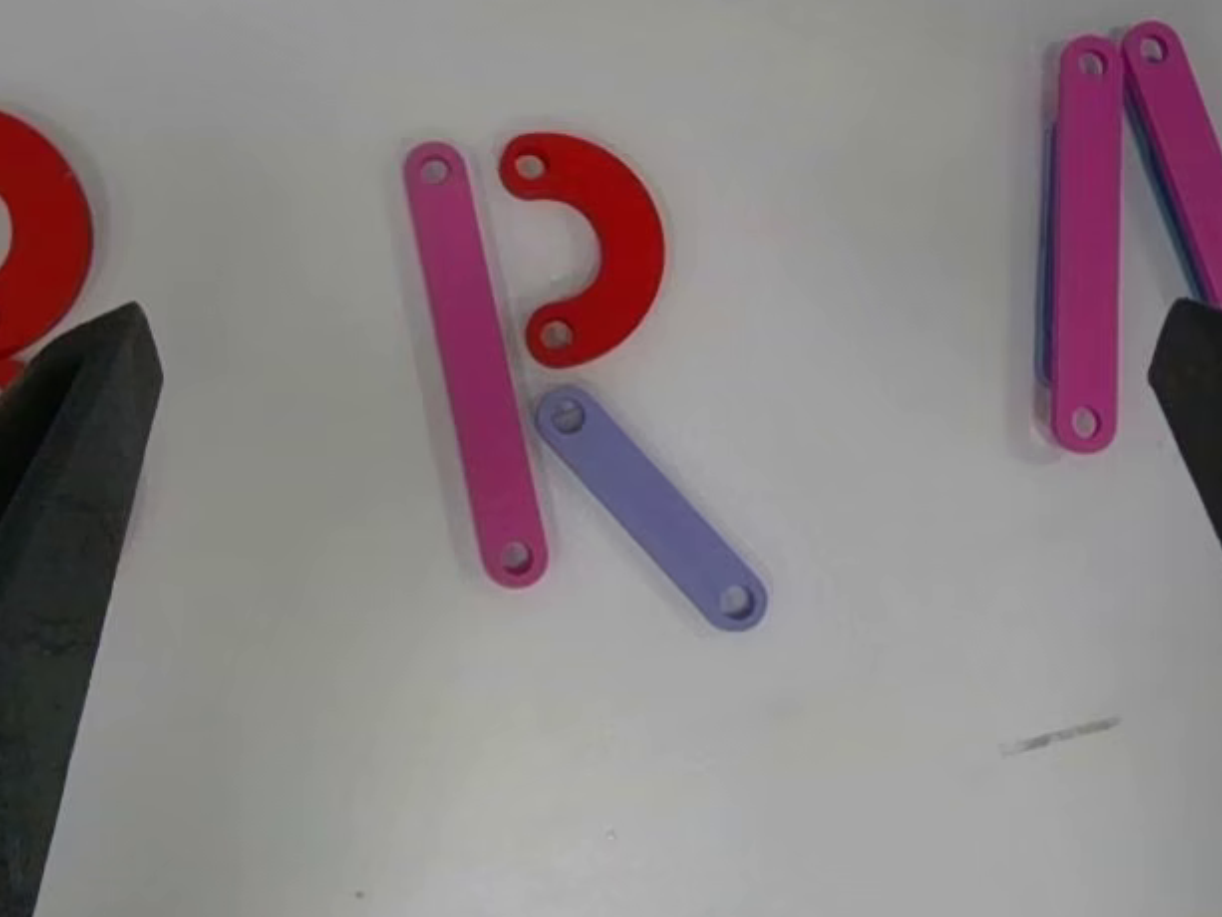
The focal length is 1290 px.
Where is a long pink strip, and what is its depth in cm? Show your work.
Pixel: (1091, 62)
Edge pixels: (1081, 451), (1088, 37)
Size in the image = √((1088 − 1081)² + (451 − 37)²) = 414 px
True size ≈ 13.1 cm
Distance from the camera = focal length × true size / size in the image = 1290 × 13.1 / 414 = 40.8 cm
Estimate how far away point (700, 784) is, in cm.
36.1
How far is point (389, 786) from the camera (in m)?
0.350
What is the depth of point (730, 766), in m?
0.363
